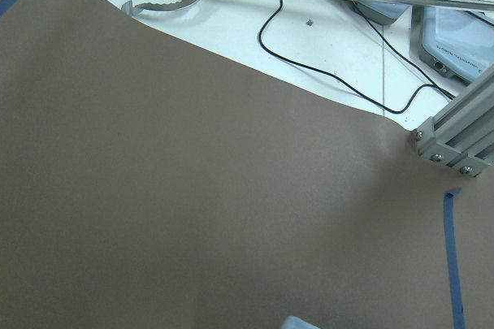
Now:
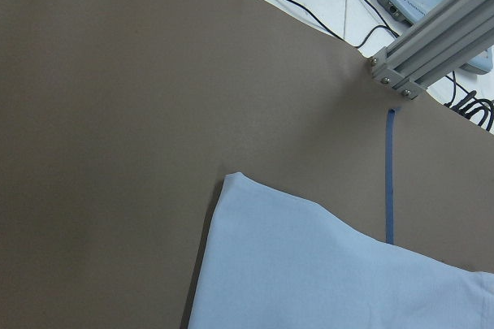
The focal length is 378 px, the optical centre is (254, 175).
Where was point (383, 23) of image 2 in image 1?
[429, 82]
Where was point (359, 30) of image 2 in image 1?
[401, 92]
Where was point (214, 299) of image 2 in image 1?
out of view
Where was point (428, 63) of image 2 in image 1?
[490, 134]
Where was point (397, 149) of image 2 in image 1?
[463, 245]
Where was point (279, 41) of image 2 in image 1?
[297, 124]
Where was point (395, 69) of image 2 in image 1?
[447, 143]
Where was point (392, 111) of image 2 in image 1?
[450, 195]
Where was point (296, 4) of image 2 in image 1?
[325, 73]
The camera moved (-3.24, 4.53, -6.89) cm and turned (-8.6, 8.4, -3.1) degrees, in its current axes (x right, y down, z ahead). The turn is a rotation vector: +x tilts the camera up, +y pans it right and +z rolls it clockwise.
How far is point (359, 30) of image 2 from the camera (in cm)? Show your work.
In image 1: (401, 92)
Lens distortion: small
With the camera's turn undone = (401, 92) rotated by (8.6, -8.4, 3.1) degrees = (351, 42)
Disparity in y = 42 − 30 = 12 px
Pixels from centre = 42 − 175 = -133 px
Depth = (focal length × move down − pixels from centre × move ahead) / disparity = (378 × 4.53 − (-133) × (-6.89)) / 12 = (1712.34 − 916.37) / 12 = 795.97 / 12 = 66.3 cm
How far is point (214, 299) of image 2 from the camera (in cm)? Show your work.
In image 1: out of view, so can't triangulate
Depth ≈ 26.2 cm
